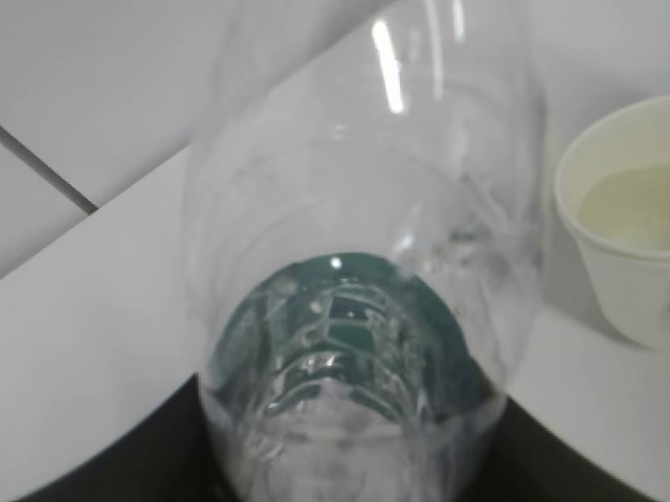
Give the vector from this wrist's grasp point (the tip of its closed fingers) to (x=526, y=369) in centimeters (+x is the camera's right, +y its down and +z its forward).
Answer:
(8.9, 3.4, 12.8)

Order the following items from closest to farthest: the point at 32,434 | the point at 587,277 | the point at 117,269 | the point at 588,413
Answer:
the point at 588,413, the point at 587,277, the point at 32,434, the point at 117,269

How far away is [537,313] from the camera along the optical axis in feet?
0.856

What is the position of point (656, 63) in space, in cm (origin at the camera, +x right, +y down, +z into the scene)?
(19.7, -10.5, 31.9)

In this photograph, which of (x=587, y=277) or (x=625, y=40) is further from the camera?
(x=625, y=40)

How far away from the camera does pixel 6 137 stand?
319 mm

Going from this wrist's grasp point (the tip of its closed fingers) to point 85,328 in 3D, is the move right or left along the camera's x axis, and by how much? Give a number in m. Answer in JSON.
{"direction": "left", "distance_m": 0.163}

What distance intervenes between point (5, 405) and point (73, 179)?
0.152 metres

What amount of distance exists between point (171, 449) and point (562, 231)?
9.95 inches

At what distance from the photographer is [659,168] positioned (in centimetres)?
28.3

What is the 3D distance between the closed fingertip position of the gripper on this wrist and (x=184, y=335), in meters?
0.214

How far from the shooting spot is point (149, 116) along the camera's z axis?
370 mm

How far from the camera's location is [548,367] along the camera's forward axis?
0.809ft

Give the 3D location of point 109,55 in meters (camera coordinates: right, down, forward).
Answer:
(-0.141, -0.111, 0.325)

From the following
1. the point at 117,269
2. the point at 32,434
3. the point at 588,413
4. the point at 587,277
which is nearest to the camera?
the point at 588,413

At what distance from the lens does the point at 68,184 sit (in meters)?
0.367

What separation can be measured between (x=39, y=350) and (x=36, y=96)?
160 millimetres

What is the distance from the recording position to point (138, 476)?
0.069 m

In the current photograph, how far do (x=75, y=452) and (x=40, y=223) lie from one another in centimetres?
16.8

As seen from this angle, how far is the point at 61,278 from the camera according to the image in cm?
36.3

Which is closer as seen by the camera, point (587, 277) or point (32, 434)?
point (587, 277)

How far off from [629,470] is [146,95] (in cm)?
35.0

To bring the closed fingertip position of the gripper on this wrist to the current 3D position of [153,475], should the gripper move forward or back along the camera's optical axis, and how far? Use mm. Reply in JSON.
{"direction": "back", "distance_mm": 51}

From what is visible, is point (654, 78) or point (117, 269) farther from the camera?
point (117, 269)

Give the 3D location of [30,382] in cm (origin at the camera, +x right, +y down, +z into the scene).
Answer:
(-19.0, 9.3, 32.4)

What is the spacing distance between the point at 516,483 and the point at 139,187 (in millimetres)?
368

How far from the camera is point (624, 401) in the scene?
0.757 feet
